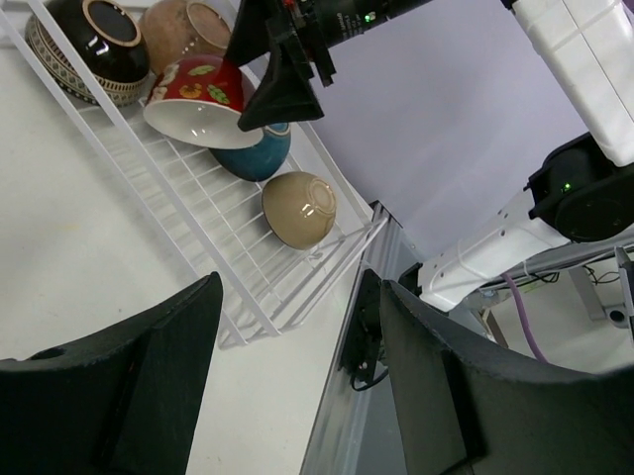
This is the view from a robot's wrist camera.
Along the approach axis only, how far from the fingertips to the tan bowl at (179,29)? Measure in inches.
15.0 inches
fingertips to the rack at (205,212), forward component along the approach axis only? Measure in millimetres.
261 millimetres
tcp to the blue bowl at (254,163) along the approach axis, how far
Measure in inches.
11.8 inches
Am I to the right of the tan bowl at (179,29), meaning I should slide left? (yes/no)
Yes
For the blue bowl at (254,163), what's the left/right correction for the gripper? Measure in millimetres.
Left: 75 millimetres
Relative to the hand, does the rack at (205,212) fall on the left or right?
Left
